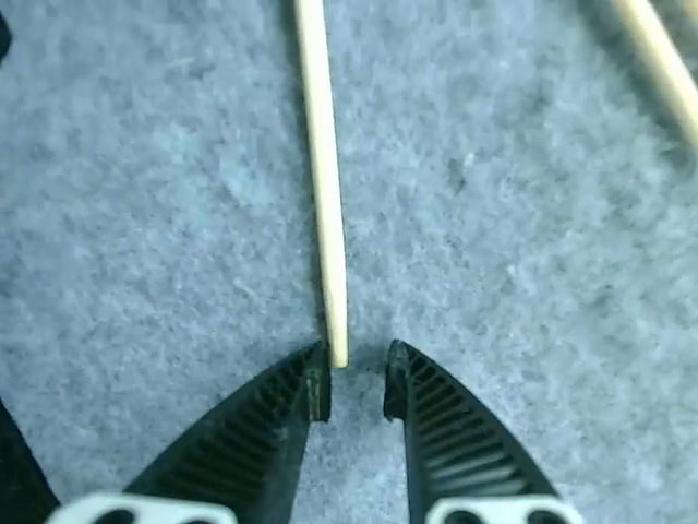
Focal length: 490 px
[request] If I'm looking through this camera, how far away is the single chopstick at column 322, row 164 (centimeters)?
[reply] Estimated at 11.0 cm.
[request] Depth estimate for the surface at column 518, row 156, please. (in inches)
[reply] Roughly 4.4 in from the viewpoint.
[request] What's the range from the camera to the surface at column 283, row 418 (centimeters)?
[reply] Around 9.6 cm.
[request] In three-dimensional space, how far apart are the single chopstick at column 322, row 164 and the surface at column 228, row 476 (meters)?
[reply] The distance is about 0.065 m.
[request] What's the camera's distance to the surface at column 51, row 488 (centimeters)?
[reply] 13.2 cm.
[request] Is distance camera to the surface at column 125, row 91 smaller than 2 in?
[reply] no
